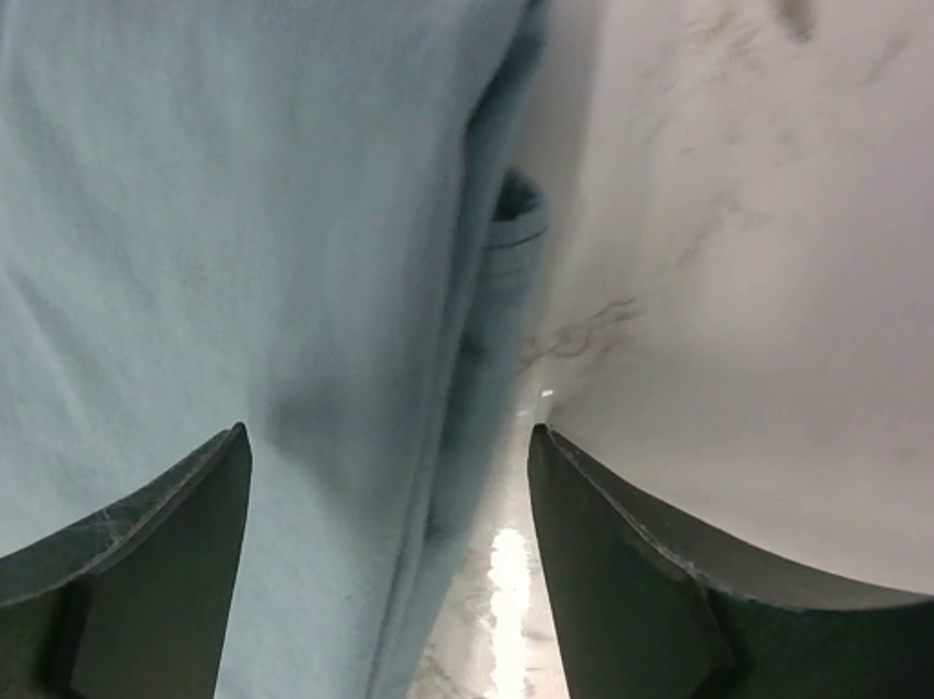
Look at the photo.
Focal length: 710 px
Input: Find the distance between the cloth at (x=168, y=184) and the camera. Tell me briefly.
Output: Around 14.7 cm.
Input: So is the cloth at (x=168, y=184) left of the fingers, or right of them? Tell me briefly.
Output: Left!
